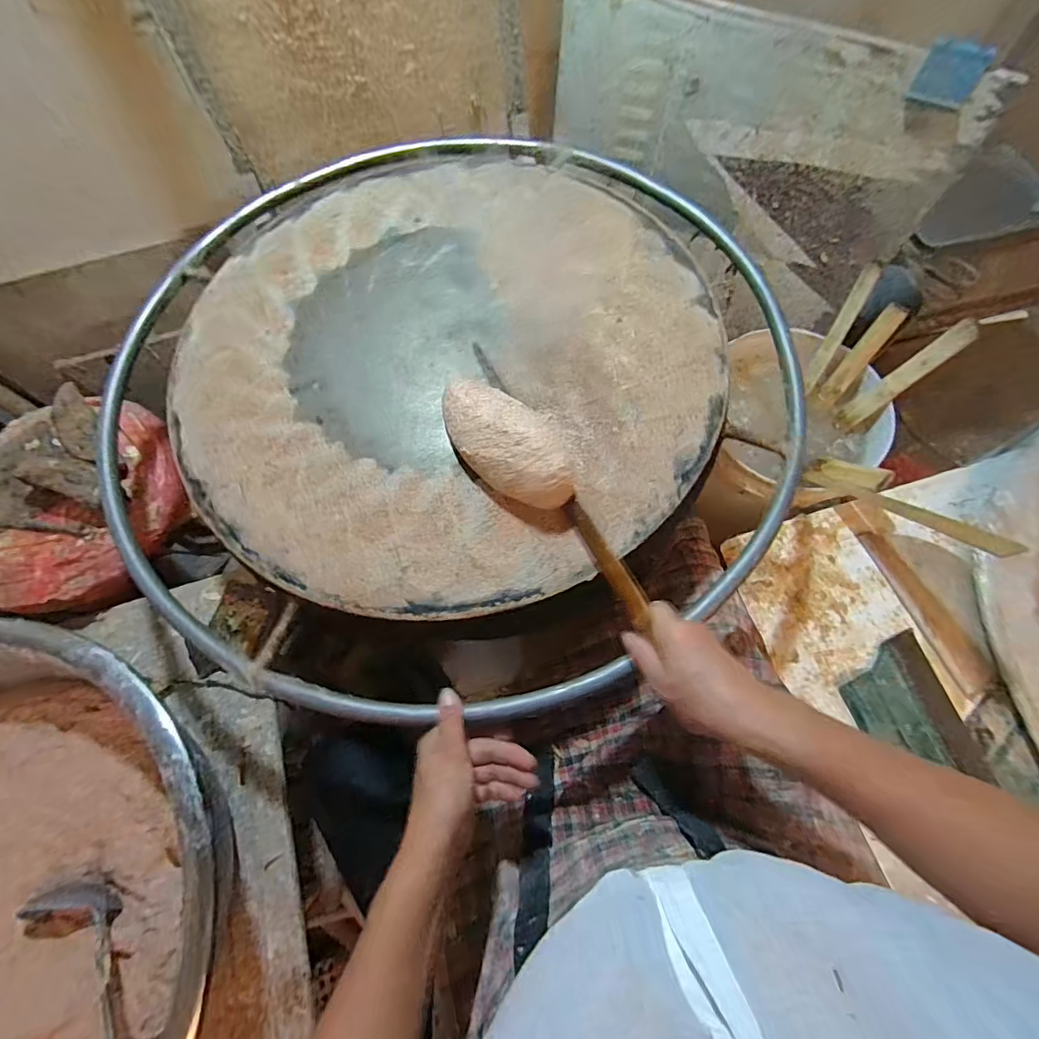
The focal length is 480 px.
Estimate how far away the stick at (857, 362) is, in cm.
73.5
